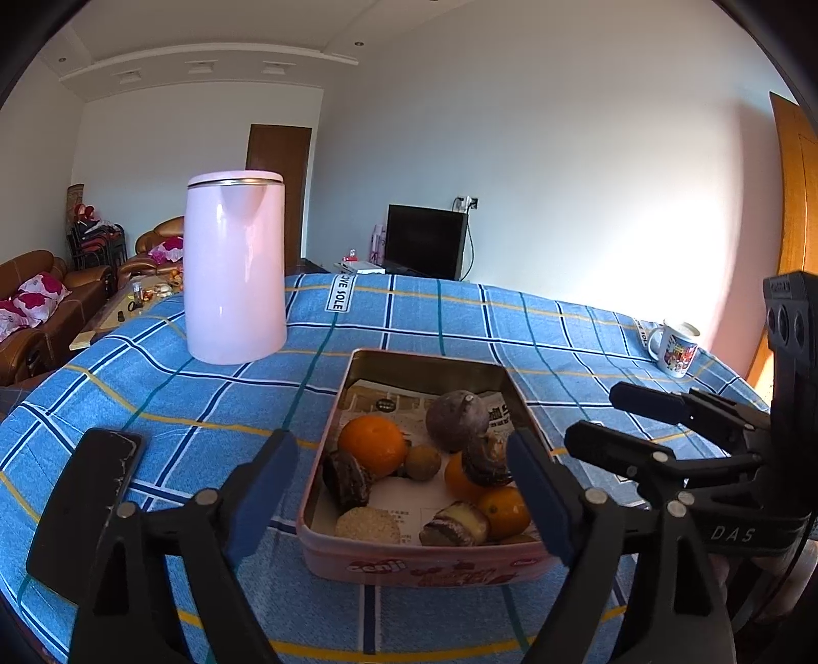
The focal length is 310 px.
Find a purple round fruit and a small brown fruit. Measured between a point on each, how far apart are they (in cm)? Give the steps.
Purple round fruit: pixel (456, 419), depth ≈ 22.6 cm
Small brown fruit: pixel (423, 463), depth ≈ 20.7 cm
Difference across the image ≈ 3.7 cm
Depth difference = 22.6 − 20.7 = 1.9 cm
Total distance = √(difference across the image² + depth difference²) = √(3.7² + 1.9²) = 4.2 cm
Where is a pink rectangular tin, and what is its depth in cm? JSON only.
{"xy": [425, 565], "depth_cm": 12.3}
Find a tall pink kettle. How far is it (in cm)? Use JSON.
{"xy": [234, 268], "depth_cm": 29.2}
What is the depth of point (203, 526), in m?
0.060
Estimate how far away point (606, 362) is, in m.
0.453
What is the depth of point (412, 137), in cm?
202.5
